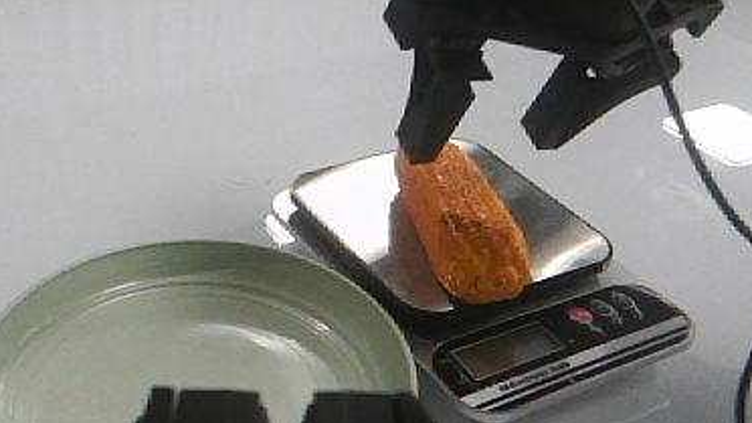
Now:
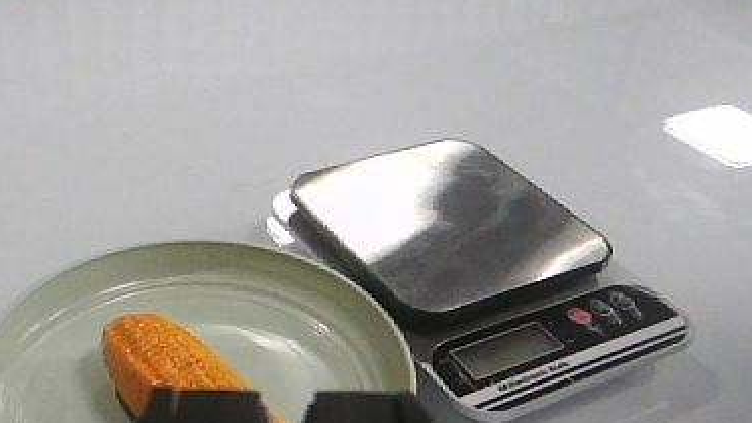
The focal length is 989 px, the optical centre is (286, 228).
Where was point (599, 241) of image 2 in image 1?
[599, 241]
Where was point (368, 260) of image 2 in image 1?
[368, 259]
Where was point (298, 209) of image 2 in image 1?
[298, 208]
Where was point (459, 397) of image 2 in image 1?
[460, 398]
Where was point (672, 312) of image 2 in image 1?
[673, 312]
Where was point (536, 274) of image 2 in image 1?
[537, 273]
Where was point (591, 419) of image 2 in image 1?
[591, 420]
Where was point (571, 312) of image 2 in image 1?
[572, 312]
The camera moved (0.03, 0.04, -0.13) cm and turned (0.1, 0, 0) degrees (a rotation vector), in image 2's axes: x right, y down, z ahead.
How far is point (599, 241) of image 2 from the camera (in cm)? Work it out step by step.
Same point in image 1: (599, 241)
Lens distortion: small
With the camera's turn undone = (599, 241) rotated by (-0.1, 0, 0) degrees = (599, 243)
Disparity in y = 243 − 241 = 2 px, too small to triangulate
Depth ≈ 53.5 cm
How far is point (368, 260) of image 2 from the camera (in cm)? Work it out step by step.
Same point in image 1: (368, 259)
Lens distortion: small
With the camera's turn undone = (368, 259) rotated by (-0.1, 0, 0) degrees = (368, 261)
Disparity in y = 261 − 260 = 1 px, too small to triangulate
Depth ≈ 50.8 cm
